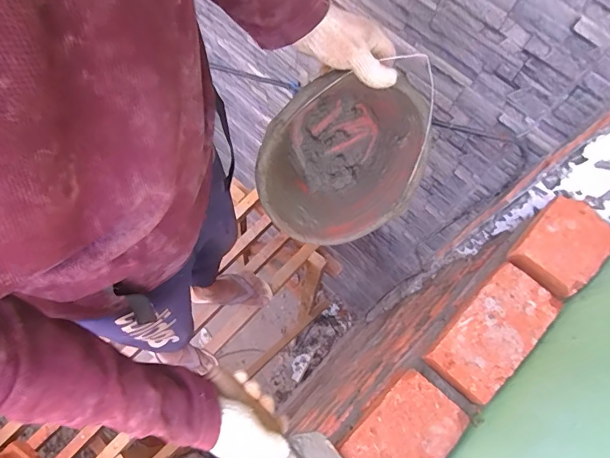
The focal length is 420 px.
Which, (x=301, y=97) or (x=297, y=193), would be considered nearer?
(x=301, y=97)

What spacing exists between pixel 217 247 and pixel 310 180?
0.217 m

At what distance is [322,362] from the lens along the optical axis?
2.335 m

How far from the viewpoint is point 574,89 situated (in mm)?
688

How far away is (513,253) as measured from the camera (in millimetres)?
668

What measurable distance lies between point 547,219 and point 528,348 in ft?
0.666

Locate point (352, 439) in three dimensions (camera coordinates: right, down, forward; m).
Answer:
(0.063, 0.286, 0.548)

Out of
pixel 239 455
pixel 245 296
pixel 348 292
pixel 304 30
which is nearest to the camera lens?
pixel 239 455

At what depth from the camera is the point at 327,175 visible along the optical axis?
76.3 centimetres

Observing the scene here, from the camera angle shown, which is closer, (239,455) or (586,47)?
(239,455)

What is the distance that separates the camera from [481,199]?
3.282ft

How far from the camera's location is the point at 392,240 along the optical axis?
58.01 inches

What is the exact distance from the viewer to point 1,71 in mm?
169

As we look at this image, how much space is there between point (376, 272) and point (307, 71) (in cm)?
94.2

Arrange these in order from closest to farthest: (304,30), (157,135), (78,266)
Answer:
(157,135) < (78,266) < (304,30)

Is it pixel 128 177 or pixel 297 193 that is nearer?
pixel 128 177

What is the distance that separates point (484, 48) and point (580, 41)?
0.464 ft

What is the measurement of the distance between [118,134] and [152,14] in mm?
71

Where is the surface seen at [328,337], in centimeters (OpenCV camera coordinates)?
(12.8, 63.1, 238.5)

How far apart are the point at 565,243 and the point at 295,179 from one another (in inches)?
16.88

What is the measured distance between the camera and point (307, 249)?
135.1 centimetres

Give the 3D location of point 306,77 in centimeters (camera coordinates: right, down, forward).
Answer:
(-0.1, -38.8, 115.2)

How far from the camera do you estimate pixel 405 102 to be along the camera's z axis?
0.613 meters
